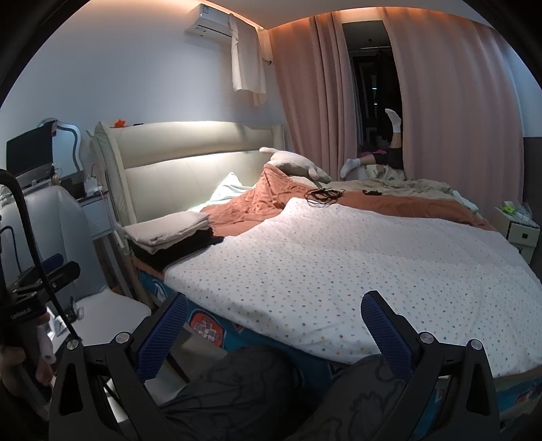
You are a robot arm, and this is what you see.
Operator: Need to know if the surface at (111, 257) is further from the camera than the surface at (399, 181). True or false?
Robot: False
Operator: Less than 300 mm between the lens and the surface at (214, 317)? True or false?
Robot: False
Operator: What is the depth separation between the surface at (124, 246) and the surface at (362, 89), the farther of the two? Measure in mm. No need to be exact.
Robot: By about 1236 mm.
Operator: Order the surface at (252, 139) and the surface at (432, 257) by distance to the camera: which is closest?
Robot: Looks like the surface at (432, 257).
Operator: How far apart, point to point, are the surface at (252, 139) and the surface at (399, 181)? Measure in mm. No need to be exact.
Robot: Approximately 1279 mm.
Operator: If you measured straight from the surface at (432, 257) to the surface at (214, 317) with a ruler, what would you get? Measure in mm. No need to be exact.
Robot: Estimated: 699 mm.
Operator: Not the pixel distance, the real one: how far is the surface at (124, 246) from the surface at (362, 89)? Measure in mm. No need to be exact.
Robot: Approximately 2991 mm.
